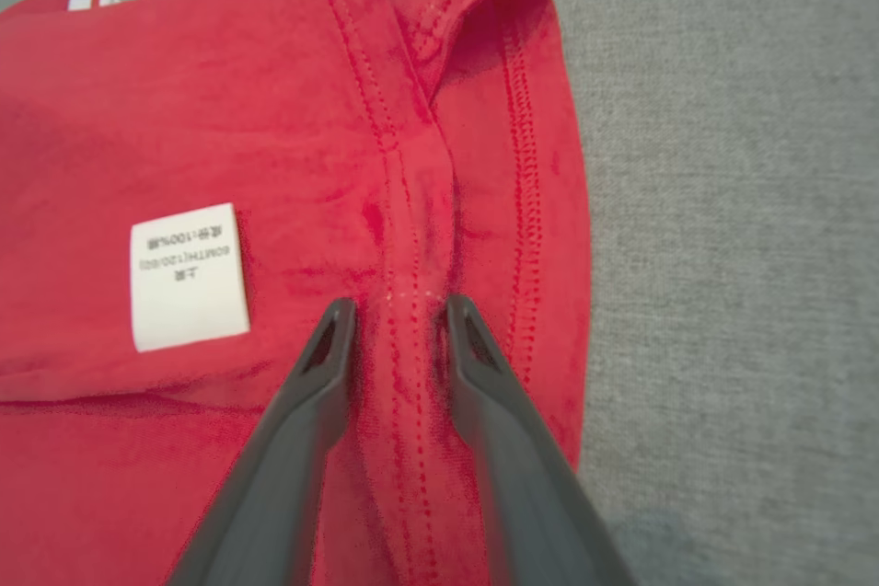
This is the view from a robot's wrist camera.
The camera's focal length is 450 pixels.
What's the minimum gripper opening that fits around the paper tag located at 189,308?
2.7 cm
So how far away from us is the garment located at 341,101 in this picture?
12.5 cm
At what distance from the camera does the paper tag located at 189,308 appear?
10.4 cm
